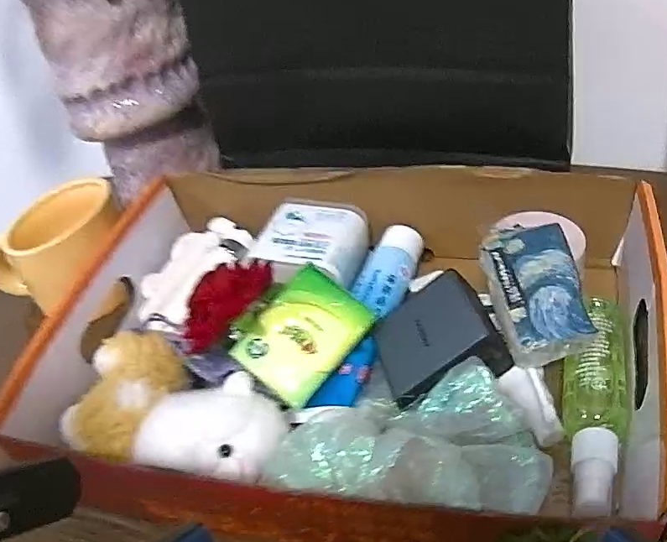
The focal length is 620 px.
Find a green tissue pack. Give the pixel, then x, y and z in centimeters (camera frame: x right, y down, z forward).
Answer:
(304, 336), at (-1.5, 3.3, 31.6)

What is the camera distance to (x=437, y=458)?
0.795 ft

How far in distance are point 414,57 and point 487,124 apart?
0.06 meters

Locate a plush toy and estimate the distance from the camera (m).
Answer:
[183, 415], 0.286 m

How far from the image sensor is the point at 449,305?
0.982ft

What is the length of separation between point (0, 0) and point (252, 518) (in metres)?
0.59

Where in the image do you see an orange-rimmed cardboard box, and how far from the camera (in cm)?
(657, 315), 25.6 cm

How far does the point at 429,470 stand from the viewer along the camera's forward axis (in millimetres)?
239

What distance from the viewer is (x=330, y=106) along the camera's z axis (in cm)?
40.4

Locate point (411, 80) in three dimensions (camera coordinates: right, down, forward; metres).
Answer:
(0.045, -0.119, 0.371)

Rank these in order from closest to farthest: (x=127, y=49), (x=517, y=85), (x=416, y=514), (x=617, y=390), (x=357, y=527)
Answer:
(x=416, y=514) → (x=357, y=527) → (x=617, y=390) → (x=517, y=85) → (x=127, y=49)

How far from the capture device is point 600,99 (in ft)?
1.48

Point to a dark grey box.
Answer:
[430,340]

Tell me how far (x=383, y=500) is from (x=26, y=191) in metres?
0.69

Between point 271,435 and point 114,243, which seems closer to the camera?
point 271,435

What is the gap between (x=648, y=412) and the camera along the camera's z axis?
0.769 feet

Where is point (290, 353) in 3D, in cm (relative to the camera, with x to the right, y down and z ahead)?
(-2.2, 4.1, 31.3)

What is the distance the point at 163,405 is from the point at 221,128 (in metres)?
0.23

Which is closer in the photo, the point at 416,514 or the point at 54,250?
the point at 416,514

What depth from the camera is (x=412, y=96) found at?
1.241 feet

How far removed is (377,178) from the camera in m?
0.39

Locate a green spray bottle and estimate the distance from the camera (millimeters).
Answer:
(598, 382), 272 millimeters
